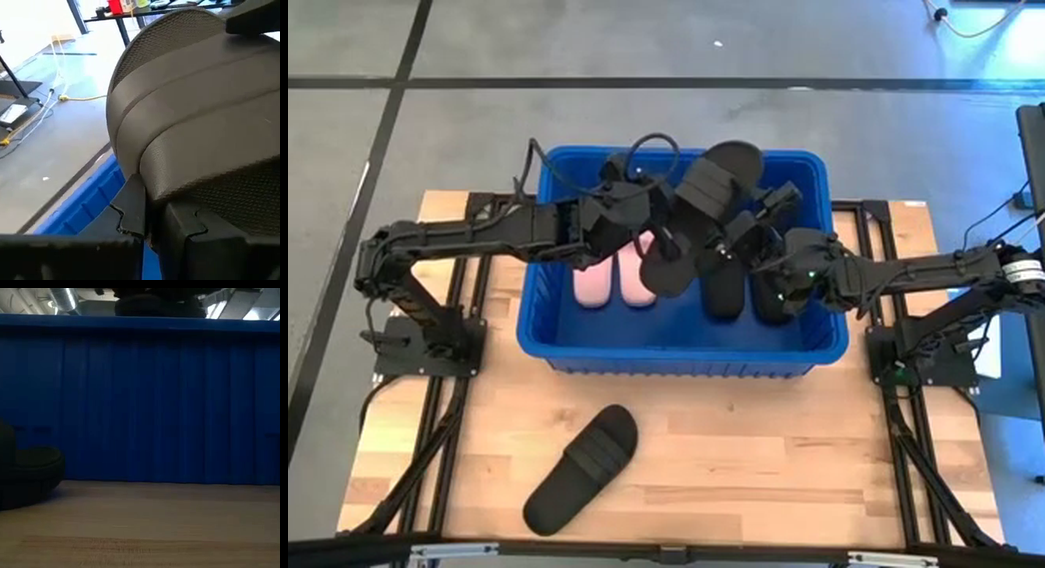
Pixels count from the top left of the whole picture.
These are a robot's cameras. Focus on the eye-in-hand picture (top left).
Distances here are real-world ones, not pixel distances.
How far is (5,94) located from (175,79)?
3.926 m

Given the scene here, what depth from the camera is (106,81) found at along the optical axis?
119.98 inches

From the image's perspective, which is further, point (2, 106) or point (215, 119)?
point (2, 106)

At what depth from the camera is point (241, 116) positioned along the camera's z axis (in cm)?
10.2

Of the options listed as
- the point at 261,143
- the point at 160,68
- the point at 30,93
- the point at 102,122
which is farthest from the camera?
the point at 30,93

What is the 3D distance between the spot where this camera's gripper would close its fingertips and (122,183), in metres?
0.263

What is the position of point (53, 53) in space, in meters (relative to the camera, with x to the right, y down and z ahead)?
(-1.614, -1.593, 4.573)

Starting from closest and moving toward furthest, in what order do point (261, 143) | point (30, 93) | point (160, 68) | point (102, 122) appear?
1. point (261, 143)
2. point (160, 68)
3. point (102, 122)
4. point (30, 93)

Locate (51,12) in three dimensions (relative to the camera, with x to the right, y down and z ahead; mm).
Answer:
(-1675, -2420, 4655)

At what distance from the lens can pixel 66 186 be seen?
74.25 inches

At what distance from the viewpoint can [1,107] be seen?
3.124 metres

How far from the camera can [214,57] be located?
0.127 m

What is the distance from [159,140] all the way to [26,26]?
17.040ft

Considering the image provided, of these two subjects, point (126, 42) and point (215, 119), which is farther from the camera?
point (126, 42)

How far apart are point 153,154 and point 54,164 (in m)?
2.177

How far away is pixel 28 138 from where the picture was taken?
2.599 meters

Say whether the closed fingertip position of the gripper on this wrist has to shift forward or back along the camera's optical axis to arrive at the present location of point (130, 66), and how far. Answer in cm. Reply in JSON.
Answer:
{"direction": "forward", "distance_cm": 2.6}

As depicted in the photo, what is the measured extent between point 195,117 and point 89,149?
2.124 meters

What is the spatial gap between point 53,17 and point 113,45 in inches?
70.11

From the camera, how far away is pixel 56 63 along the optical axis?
4140mm

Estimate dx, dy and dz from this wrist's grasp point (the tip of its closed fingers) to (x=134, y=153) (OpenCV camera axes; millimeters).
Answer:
(-6, -14, 1)

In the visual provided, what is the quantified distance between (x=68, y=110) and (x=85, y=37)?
8.296 feet

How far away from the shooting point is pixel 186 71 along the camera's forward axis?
0.124m

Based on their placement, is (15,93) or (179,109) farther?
(15,93)

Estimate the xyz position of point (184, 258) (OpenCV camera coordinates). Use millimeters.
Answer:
(11, 29, 62)

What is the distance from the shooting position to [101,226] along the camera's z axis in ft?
0.199

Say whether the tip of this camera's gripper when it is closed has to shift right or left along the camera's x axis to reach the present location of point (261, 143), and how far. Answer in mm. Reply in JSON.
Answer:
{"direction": "right", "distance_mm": 41}
